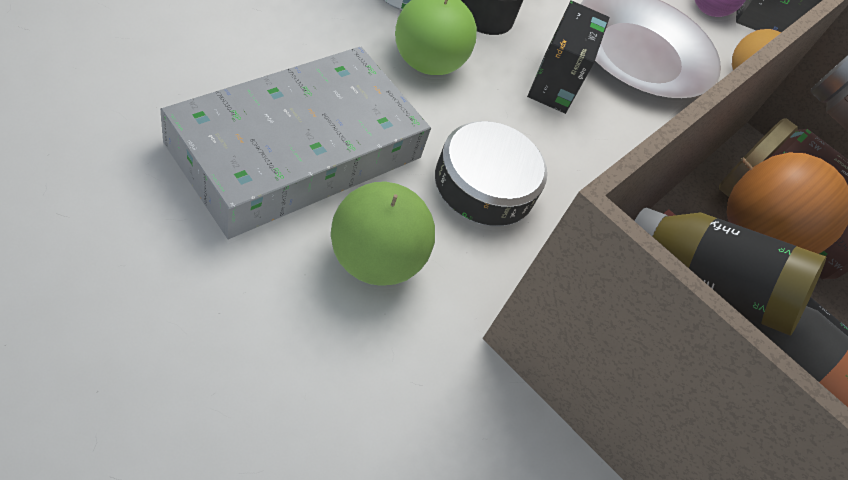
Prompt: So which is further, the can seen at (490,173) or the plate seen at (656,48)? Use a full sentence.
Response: Of the can seen at (490,173) and the plate seen at (656,48), the one with the larger depth is the plate.

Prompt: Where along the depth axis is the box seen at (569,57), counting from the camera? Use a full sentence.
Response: The box seen at (569,57) has a depth from the camera of 61.9 cm.

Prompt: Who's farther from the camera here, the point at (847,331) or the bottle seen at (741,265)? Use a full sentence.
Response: Comparing the point at (847,331) with the bottle seen at (741,265), the object at greater depth is the point at (847,331).

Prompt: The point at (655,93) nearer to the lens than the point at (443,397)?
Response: Nope

